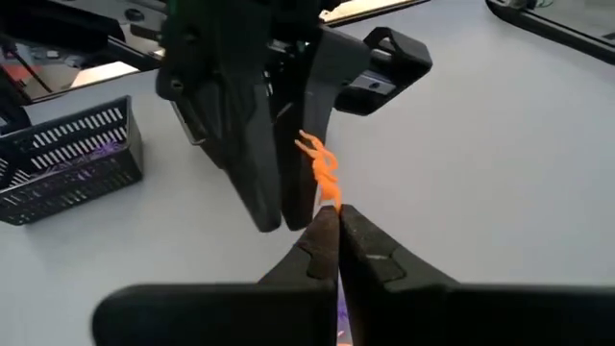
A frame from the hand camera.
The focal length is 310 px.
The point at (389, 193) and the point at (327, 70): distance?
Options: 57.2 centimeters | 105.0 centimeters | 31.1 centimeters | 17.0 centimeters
17.0 centimeters
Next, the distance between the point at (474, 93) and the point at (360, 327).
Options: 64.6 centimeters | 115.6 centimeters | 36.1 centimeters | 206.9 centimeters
36.1 centimeters
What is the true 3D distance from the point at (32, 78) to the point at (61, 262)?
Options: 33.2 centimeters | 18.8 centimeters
33.2 centimeters
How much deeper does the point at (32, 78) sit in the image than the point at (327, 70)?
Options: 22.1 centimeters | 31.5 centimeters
31.5 centimeters
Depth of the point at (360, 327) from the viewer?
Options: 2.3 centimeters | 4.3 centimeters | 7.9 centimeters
7.9 centimeters
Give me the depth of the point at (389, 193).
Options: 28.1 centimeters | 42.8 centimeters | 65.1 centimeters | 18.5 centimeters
28.1 centimeters
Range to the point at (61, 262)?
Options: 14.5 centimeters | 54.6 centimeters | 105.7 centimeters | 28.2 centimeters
28.2 centimeters
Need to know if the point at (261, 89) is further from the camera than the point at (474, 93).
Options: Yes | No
No
